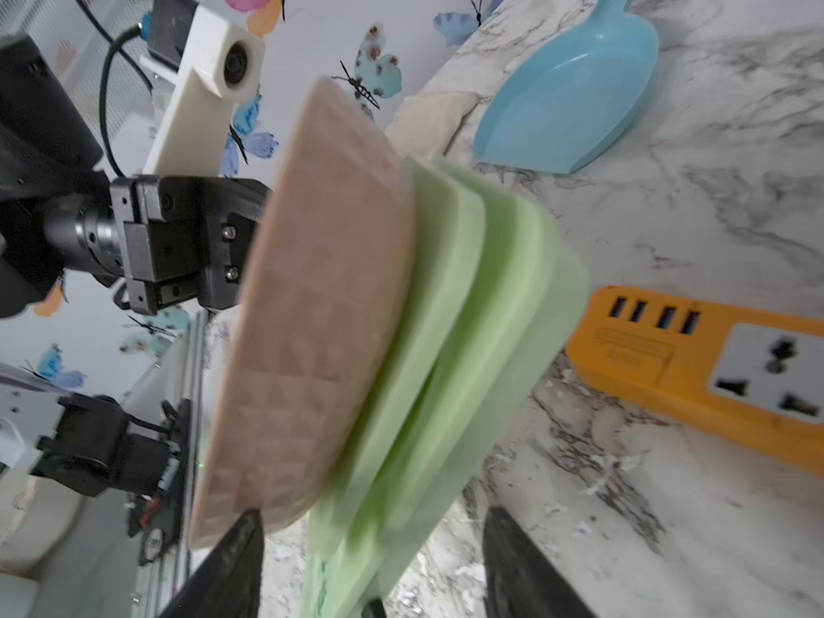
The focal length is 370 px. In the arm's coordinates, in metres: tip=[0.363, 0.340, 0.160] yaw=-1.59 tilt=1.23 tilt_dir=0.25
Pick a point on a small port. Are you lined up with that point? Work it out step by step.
Small port: at (693, 314)
Going straight down, the gripper lands at: (402, 544)
Offset right in the image: about 0.109 m
Offset up in the image: about 0.095 m
Image right, in the arm's axes = (cos(yaw), sin(yaw)) = (cos(-1.59), sin(-1.59)) = (-0.019, -1.000)
Image up, in the arm's axes = (-sin(yaw), cos(yaw)) = (1.000, -0.019)
Move = offset right * image right + offset up * image up = 0.109 * (-0.019, -1.000) + 0.095 * (1.000, -0.019) = (0.093, -0.111) m
Target = tip + move = (0.363, 0.340) + (0.093, -0.111) = (0.456, 0.229) m
Length of the move = sqrt(0.093^2 + (-0.111)^2) = 0.145 m
Lined up (within 0.02 m)? 0.145 >= 0.02, so no
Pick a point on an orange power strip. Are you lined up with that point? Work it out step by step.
Orange power strip: at (776, 382)
Going straight down, the gripper lands at: (402, 544)
Offset right in the image: about 0.118 m
Offset up in the image: about 0.055 m
Image right, in the arm's axes = (cos(yaw), sin(yaw)) = (cos(-1.59), sin(-1.59)) = (-0.019, -1.000)
Image up, in the arm's axes = (-sin(yaw), cos(yaw)) = (1.000, -0.019)
Move = offset right * image right + offset up * image up = 0.118 * (-0.019, -1.000) + 0.055 * (1.000, -0.019) = (0.053, -0.119) m
Target = tip + move = (0.363, 0.340) + (0.053, -0.119) = (0.416, 0.221) m
Length of the move = sqrt(0.053^2 + (-0.119)^2) = 0.130 m
Lined up (within 0.02 m)? 0.130 >= 0.02, so no
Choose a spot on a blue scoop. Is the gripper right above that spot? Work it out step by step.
Blue scoop: at (565, 105)
Going straight down, the gripper lands at: (402, 544)
Offset right in the image: about 0.122 m
Offset up in the image: about 0.331 m
Image right, in the arm's axes = (cos(yaw), sin(yaw)) = (cos(-1.59), sin(-1.59)) = (-0.019, -1.000)
Image up, in the arm's axes = (-sin(yaw), cos(yaw)) = (1.000, -0.019)
Move = offset right * image right + offset up * image up = 0.122 * (-0.019, -1.000) + 0.331 * (1.000, -0.019) = (0.329, -0.128) m
Target = tip + move = (0.363, 0.340) + (0.329, -0.128) = (0.692, 0.212) m
Length of the move = sqrt(0.329^2 + (-0.128)^2) = 0.353 m
Lined up (within 0.02 m)? 0.353 >= 0.02, so no
